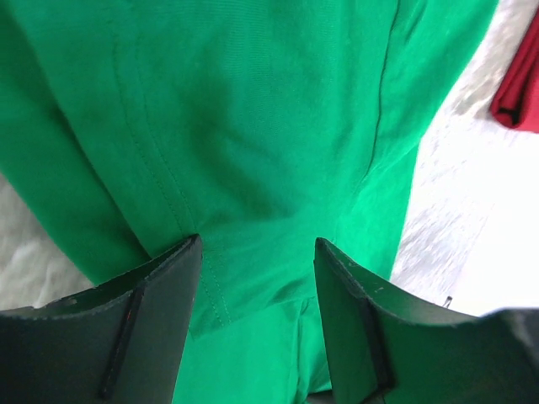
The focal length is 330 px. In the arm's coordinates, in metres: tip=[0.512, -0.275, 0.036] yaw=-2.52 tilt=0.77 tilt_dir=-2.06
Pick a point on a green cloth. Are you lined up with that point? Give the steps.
Green cloth: pixel (255, 125)
Going straight down, the gripper lands at: (236, 228)
Gap right in the image ~ 0.013 m
Gap up in the image ~ 0.047 m
Image right, in the arm's axes = (cos(yaw), sin(yaw)) = (cos(-2.52), sin(-2.52)) = (-0.813, -0.582)
Image up, in the arm's axes = (-sin(yaw), cos(yaw)) = (0.582, -0.813)
Move = gap right * image right + gap up * image up = 0.013 * (-0.813, -0.582) + 0.047 * (0.582, -0.813) = (0.017, -0.046) m
Target = tip + move = (0.512, -0.275) + (0.017, -0.046) = (0.529, -0.321) m
Distance to move = sqrt(0.017**2 + (-0.046)**2) = 0.049 m
Lined up (within 0.02 m)? 0.049 >= 0.02, so no
